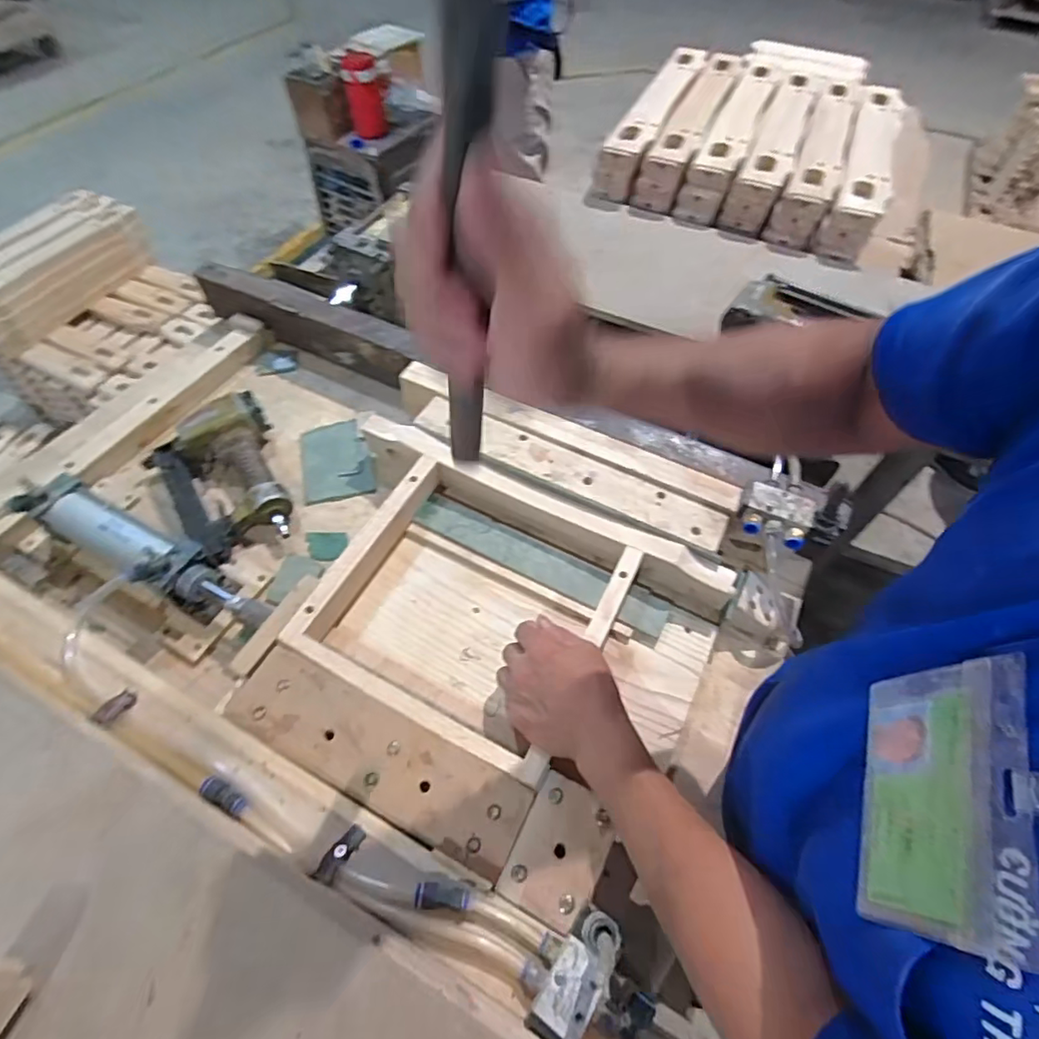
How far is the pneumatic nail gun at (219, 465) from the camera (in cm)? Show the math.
Endpoints: (210, 402), (287, 538)
Actual size ≈ 19.9 cm
Apparent size = √((287 - 210)² + (538 - 402)²) = 156 px
Focal length ≈ 560 px
Distance = focal length · actual size / apparent size = 560 · 19.9 / 156 = 71.4 cm
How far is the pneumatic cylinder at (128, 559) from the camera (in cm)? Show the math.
Endpoints: (32, 490), (262, 620)
Actual size ≈ 29.2 cm
Apparent size = √((262 - 32)² + (620 - 490)²) = 264 px
Distance = focal length · actual size / apparent size = 560 · 29.2 / 264 = 61.9 cm
